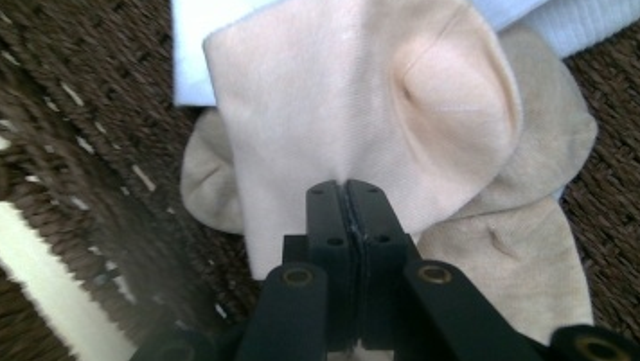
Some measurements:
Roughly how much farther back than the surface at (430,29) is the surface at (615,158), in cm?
6.0cm
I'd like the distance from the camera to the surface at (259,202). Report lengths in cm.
12.5cm
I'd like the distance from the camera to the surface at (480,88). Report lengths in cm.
10.4cm
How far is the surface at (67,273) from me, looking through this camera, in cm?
11.7cm
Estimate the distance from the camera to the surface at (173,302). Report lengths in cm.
13.9cm
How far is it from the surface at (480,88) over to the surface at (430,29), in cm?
2.1cm
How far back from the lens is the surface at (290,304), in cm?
6.4cm
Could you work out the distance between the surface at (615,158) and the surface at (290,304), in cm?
17.0cm
